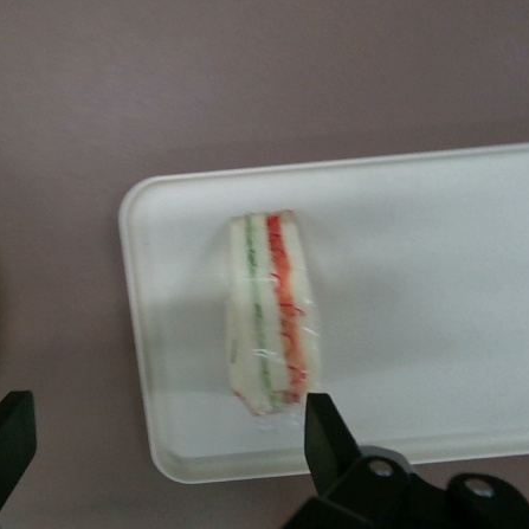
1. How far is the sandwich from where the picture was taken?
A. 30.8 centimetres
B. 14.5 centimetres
A. 30.8 centimetres
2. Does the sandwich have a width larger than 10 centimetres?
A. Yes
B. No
B. No
